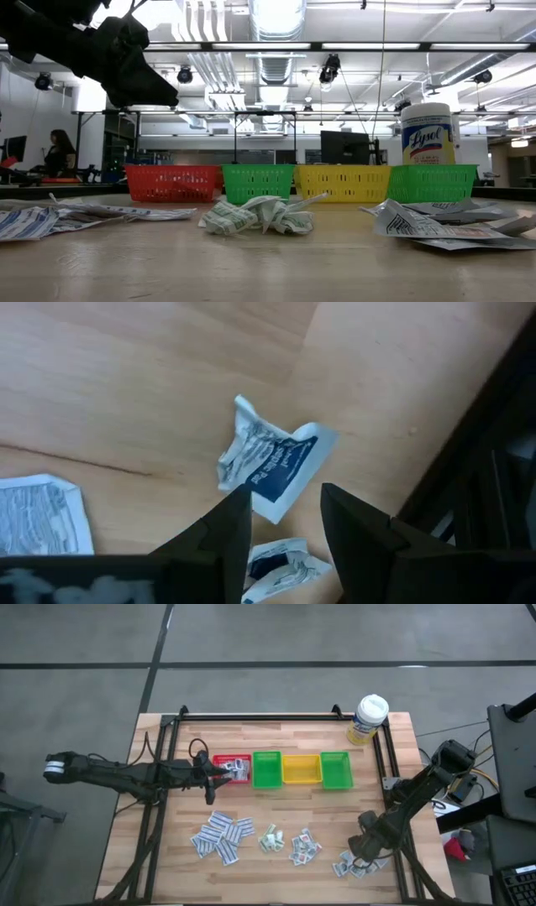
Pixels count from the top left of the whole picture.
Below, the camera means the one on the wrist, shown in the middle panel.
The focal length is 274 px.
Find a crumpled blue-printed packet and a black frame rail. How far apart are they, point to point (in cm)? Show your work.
Crumpled blue-printed packet: pixel (272, 465), depth ≈ 11.5 cm
Black frame rail: pixel (469, 462), depth ≈ 11.7 cm
Offset in the image plane ≈ 8.6 cm
Depth offset = 11.7 - 11.5 = 0.2 cm
Distance = √(offset in the image plane² + depth offset²) = √(8.6² + 0.2²) = 8.6 cm
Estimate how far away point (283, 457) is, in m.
0.113
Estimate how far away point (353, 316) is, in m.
0.094
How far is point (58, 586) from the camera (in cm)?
3.5
